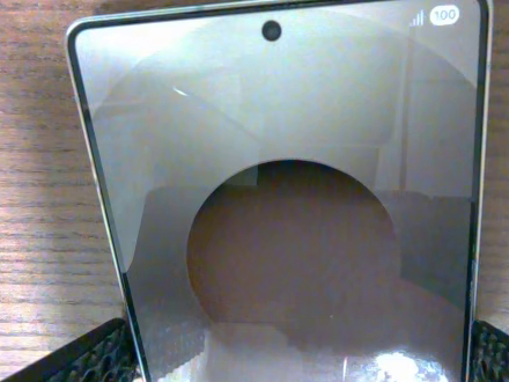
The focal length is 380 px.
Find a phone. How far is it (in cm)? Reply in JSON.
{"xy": [282, 116], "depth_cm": 7.6}
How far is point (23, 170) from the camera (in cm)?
8.5
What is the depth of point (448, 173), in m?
0.080
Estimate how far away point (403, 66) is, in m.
0.073
